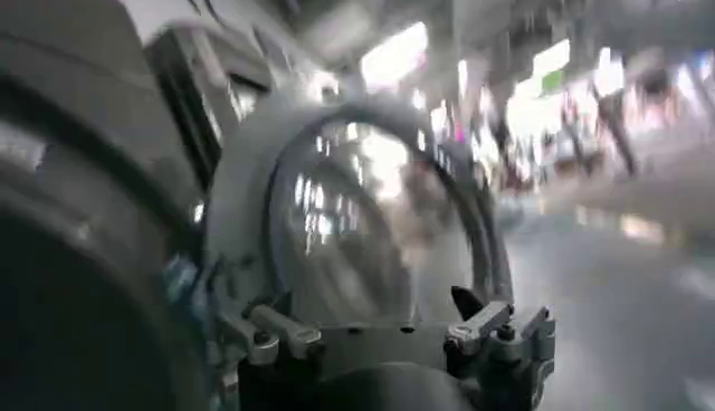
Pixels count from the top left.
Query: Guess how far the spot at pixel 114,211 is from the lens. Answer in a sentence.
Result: The camera sees the spot at pixel 114,211 at a depth of 354 mm.
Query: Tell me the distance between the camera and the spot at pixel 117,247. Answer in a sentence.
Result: The distance between the camera and the spot at pixel 117,247 comes out to 349 mm.
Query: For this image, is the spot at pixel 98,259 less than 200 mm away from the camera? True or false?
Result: false
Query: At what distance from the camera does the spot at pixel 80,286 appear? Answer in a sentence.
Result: The camera is separated from the spot at pixel 80,286 by 332 mm.
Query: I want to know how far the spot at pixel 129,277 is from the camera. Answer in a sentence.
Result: From the viewpoint of this photo, the spot at pixel 129,277 is 348 mm away.
